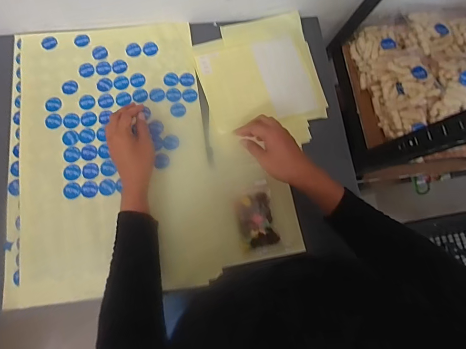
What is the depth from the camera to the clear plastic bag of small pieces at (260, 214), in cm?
56.8
